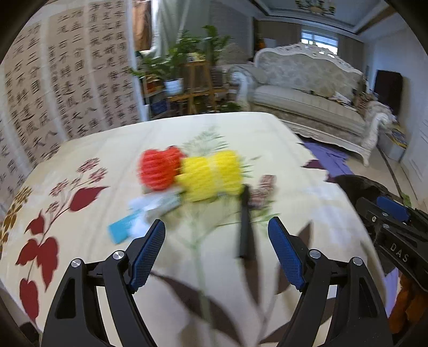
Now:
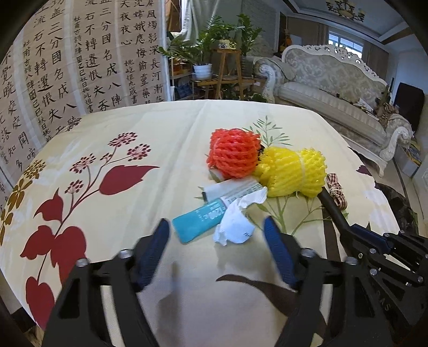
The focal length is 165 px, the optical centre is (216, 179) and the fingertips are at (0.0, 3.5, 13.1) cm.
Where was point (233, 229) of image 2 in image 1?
[139, 232]
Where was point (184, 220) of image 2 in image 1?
[115, 227]
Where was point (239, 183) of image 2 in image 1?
[161, 194]
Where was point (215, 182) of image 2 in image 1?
[142, 195]
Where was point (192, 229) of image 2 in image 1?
[120, 234]
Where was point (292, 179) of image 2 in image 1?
[205, 184]
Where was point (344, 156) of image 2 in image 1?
[289, 153]
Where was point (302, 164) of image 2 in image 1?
[212, 169]
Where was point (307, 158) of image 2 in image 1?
[219, 163]
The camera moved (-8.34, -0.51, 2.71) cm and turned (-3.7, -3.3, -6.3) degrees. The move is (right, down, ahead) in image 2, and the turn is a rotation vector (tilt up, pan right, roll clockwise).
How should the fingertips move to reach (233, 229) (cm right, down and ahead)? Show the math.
In image 1: (139, 232)
Lens distortion: too large to triangulate
Depth: about 12.2 cm
Right of the camera = (x - centre x) * depth / focal length = (233 - 216) * 12.2 / 165 = 1.3 cm
Down from the camera = (y - centre y) * depth / focal length = (229 - 179) * 12.2 / 165 = 3.7 cm
From the fingertips = (right, down, depth) - fingertips = (1.3, 3.7, 12.2) - (0.0, 3.5, 13.1) = (1.3, 0.2, -0.9) cm
Would the fingertips close on that exact spot? yes
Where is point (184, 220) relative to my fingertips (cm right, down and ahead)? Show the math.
In image 1: (115, 227)
Lens distortion: too large to triangulate
Depth: about 14.0 cm
Right of the camera = (x - centre x) * depth / focal length = (184 - 216) * 14.0 / 165 = -2.7 cm
Down from the camera = (y - centre y) * depth / focal length = (220 - 179) * 14.0 / 165 = 3.5 cm
From the fingertips = (right, down, depth) - fingertips = (-2.7, 3.5, 14.0) - (0.0, 3.5, 13.1) = (-2.7, 0.0, 0.9) cm
Would the fingertips close on that exact spot? maybe
